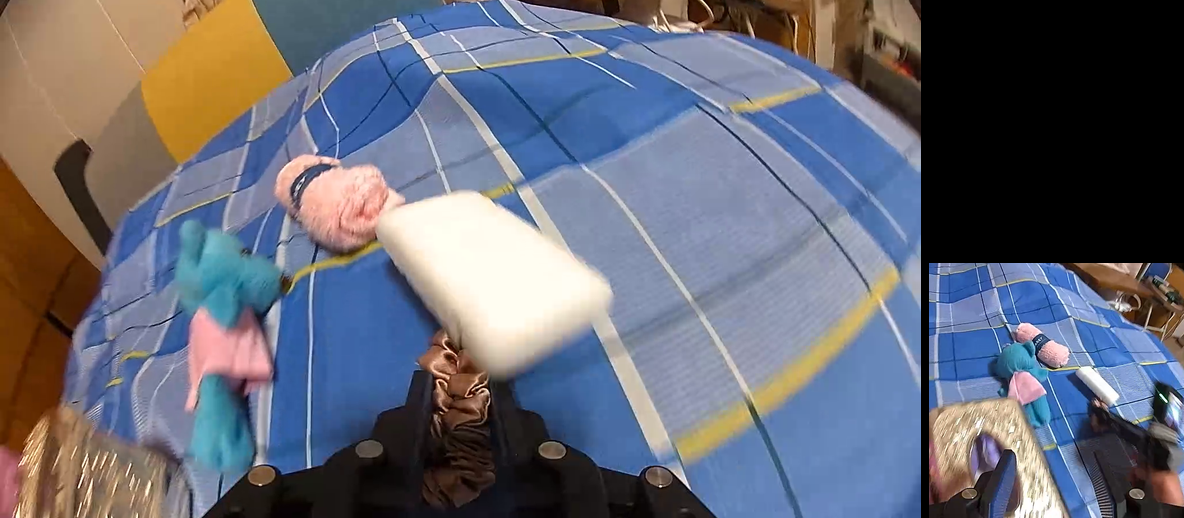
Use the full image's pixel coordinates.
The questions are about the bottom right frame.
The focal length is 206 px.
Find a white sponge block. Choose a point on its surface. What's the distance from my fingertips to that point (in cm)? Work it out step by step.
Where the fingertips would meet: pixel (1051, 452), depth: about 13.1 cm
White sponge block: pixel (1097, 385), depth: about 42.2 cm
Forward = object depth - fingertip depth = 42.2 - 13.1 = 29.1 cm
Right of the fingertips: about 9.4 cm
Down from the fingertips: about -6.4 cm
Total distance = sqrt(forward^2 + right^2 + down^2) = sqrt(29.1^2 + 9.4^2 + (-6.4)^2) = 31.2 cm
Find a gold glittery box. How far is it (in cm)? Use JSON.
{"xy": [1034, 483], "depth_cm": 18.4}
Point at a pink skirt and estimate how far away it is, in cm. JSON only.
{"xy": [1024, 377], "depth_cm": 34.1}
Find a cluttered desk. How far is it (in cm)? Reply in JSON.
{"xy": [1167, 293], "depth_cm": 135.6}
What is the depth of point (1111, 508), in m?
0.073
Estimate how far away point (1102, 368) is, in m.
0.488
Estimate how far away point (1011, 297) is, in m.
0.515
